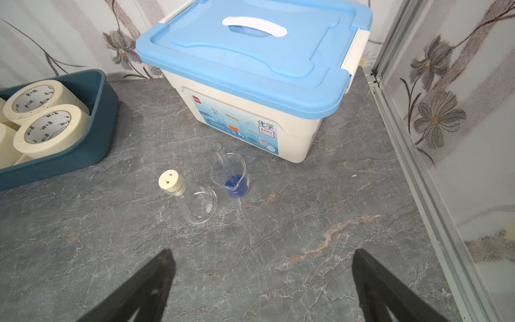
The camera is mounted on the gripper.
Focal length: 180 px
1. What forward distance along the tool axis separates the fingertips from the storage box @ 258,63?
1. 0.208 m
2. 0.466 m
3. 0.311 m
1
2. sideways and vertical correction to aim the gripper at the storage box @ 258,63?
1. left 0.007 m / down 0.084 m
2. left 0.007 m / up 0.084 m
2
